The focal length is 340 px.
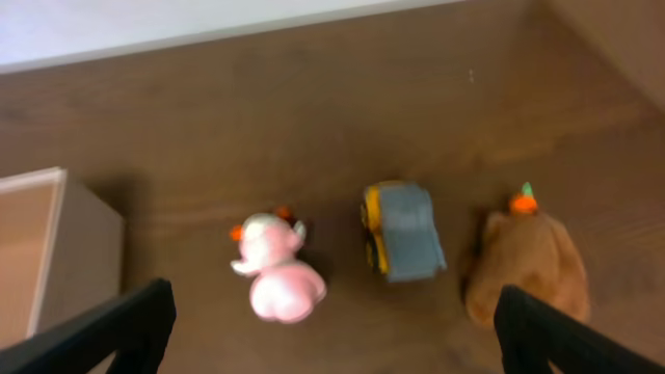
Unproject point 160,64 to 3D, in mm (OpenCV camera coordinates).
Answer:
(-259, -185, 513)

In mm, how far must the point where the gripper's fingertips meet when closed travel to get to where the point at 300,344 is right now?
243

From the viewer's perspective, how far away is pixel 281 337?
0.313m

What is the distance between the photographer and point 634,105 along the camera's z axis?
1.480 ft

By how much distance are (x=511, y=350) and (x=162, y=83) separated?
535 millimetres

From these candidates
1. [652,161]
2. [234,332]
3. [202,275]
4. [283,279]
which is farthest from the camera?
[652,161]

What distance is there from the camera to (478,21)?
1.822ft

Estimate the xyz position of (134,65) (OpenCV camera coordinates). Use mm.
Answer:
(-299, -183, 513)

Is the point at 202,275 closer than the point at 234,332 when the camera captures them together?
No

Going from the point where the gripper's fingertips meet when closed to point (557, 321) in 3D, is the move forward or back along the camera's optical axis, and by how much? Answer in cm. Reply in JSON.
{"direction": "back", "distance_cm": 2.5}

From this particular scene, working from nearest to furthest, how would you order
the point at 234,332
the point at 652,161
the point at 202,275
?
1. the point at 234,332
2. the point at 202,275
3. the point at 652,161

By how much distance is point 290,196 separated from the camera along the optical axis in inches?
15.37

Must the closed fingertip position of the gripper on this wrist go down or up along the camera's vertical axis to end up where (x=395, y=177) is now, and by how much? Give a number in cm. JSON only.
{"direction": "up", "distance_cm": 4.5}

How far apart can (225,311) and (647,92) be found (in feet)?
2.005

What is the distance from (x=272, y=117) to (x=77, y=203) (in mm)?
239

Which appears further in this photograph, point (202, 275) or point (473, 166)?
point (473, 166)

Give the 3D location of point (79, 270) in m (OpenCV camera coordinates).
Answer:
(-0.213, 0.073, 0.284)

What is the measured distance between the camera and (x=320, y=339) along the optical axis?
311mm

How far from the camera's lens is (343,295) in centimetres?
33.1

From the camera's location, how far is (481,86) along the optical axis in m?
0.477

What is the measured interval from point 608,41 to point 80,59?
807mm

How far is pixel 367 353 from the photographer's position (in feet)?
0.997

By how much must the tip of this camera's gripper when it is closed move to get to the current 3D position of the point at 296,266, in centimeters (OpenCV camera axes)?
(-2.8, 3.4, 19.4)

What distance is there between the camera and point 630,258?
343 millimetres

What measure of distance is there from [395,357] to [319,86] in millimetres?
355

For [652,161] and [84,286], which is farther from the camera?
[652,161]

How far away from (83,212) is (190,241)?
0.333ft
